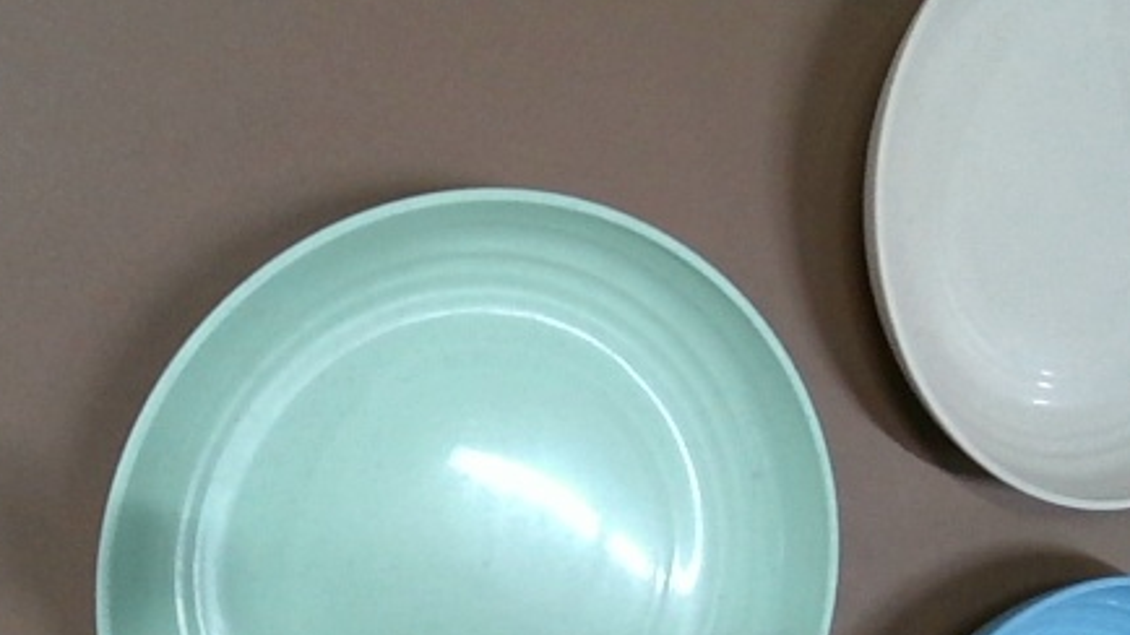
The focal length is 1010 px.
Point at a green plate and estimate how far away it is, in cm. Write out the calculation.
Position in the image: (488, 441)
Opposite edges: (110, 503), (836, 534)
Span in the image = √((836 − 110)² + (534 − 503)²) = 727 px
True span ≈ 19.3 cm
Distance = focal length × true span ÷ span in the image = 1010 × 19.3 ÷ 727 = 26.8 cm
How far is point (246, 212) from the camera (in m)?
0.256
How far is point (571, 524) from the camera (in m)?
0.285
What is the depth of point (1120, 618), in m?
0.344
